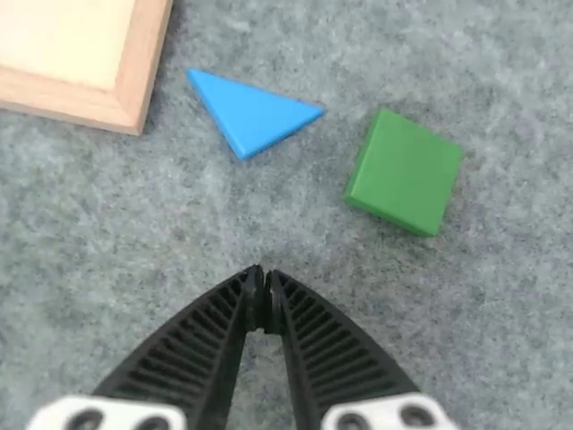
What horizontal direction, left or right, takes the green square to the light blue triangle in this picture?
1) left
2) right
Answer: 1
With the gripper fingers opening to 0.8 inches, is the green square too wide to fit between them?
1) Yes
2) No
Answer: 1
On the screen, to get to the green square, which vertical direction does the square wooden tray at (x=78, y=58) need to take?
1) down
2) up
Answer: 1
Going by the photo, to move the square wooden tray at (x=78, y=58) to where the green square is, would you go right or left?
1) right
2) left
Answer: 1
